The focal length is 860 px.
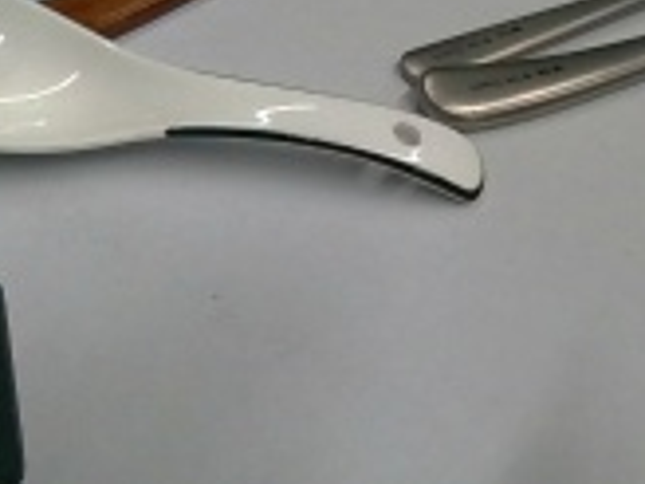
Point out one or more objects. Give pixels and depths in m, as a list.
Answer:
- white spoon (116,92): 0.184 m

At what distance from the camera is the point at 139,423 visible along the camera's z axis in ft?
0.480

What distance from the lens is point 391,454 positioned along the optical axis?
0.487ft

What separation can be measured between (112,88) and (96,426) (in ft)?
0.248

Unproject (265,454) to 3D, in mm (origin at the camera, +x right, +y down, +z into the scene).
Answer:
(-10, 36, 146)

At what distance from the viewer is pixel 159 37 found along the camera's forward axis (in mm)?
214

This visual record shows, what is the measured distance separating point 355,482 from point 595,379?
0.053m

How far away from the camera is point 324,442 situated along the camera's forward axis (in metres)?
0.148

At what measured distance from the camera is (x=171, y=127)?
0.181m

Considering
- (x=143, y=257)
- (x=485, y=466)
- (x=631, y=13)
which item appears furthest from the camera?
(x=631, y=13)

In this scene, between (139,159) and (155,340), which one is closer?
(155,340)

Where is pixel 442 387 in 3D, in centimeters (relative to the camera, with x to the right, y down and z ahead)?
(2.3, 2.7, 15.8)

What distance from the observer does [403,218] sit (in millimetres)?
185

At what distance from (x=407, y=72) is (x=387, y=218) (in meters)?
0.047

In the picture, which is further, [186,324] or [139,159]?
[139,159]

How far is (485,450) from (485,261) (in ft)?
0.145

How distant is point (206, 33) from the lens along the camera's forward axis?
0.217 metres

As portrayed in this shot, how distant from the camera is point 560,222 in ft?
0.623
